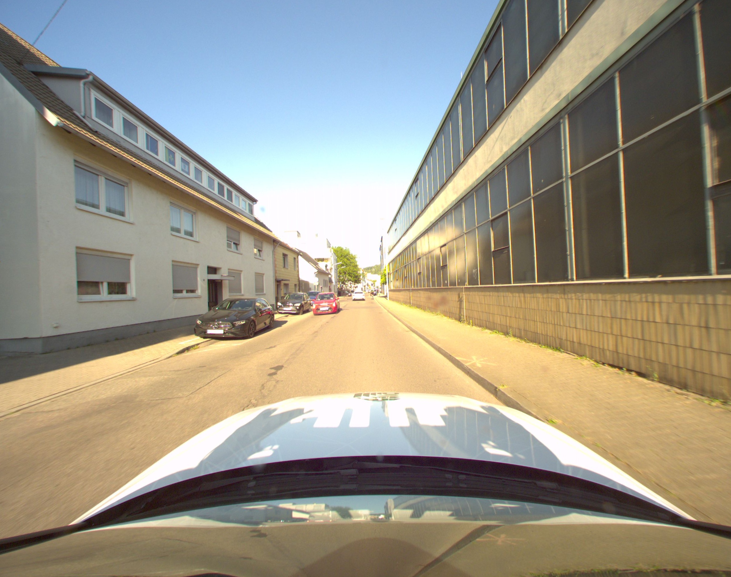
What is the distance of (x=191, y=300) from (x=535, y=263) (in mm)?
14328

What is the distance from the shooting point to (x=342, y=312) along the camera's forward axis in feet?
62.4

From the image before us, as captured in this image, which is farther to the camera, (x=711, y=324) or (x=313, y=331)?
(x=313, y=331)

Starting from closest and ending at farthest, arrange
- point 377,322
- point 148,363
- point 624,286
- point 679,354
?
1. point 679,354
2. point 624,286
3. point 148,363
4. point 377,322

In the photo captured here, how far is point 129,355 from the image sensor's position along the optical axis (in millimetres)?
7383

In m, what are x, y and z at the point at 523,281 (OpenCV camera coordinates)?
(3.78, -0.17, 6.50)

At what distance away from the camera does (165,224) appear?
12.1 m

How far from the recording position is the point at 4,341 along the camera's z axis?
25.0ft

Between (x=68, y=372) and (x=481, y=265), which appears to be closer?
(x=68, y=372)

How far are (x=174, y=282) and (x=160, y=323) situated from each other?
1928mm

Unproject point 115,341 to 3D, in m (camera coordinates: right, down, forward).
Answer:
(-7.95, 1.67, 9.07)

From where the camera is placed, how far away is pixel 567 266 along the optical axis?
511 centimetres

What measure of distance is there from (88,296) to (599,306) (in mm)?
13186

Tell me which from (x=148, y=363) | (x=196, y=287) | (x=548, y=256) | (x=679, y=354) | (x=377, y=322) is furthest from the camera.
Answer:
(x=196, y=287)

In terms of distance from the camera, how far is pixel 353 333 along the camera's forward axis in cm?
972

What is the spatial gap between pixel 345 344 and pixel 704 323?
6.59 metres

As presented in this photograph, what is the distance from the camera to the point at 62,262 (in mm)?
8050

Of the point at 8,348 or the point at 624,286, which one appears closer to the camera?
the point at 624,286

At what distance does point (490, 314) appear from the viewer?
26.4 feet

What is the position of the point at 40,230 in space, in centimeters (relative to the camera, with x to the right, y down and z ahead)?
(-861, -152, 759)

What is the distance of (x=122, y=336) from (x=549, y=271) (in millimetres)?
13109

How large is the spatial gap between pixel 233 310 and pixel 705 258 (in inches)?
445

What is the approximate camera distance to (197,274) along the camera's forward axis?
14.3 m
